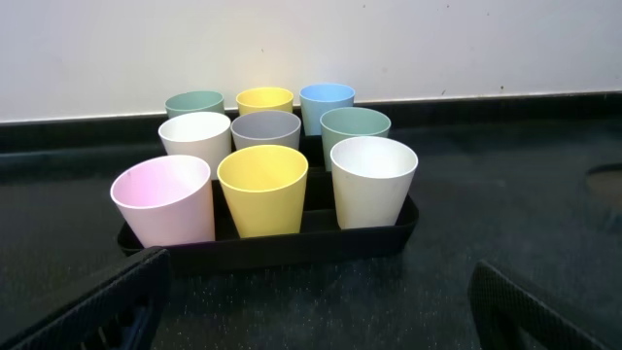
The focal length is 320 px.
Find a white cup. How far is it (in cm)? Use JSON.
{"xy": [374, 180], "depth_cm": 24.4}
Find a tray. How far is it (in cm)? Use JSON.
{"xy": [390, 233], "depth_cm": 26.9}
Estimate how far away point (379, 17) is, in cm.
43.2
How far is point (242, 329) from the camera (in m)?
0.235
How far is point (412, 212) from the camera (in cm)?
28.4
